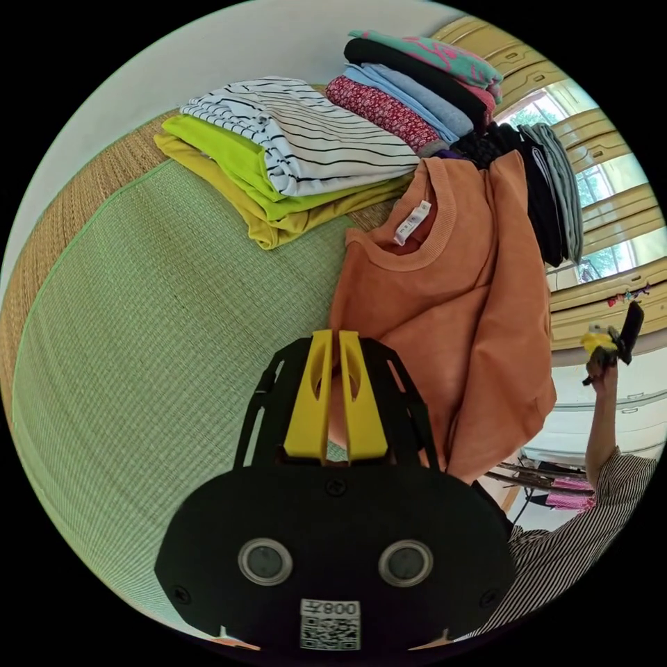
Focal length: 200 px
Which one is deeper in the image, the spot at (383, 196) or the spot at (310, 317)? the spot at (383, 196)
Determine whether the spot at (412, 211) is located at a distance greater than 20 inches from the camera. nope
Report the depth value at the spot at (187, 252). 7 inches
What is the true 3D distance from the spot at (245, 298) to the spot at (412, 211)? 11 inches
how far away is the spot at (226, 327) from the camera in this shot 8 inches
Find the depth of the spot at (206, 201). 7 inches
